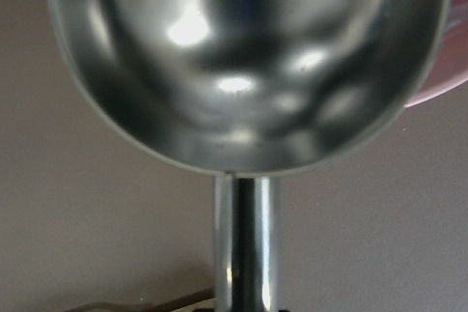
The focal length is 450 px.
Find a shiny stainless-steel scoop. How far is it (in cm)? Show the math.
Pixel: (250, 20)
Edge pixels: (86, 92), (411, 92)
Size in pixels = 411 - 86 = 325 px
Real size ≈ 7.9 cm
Depth = focal length · real size / size in pixels = 450 · 7.9 / 325 = 10.9 cm
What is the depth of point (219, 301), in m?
0.101
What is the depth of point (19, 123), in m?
0.277
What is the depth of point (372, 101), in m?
0.110
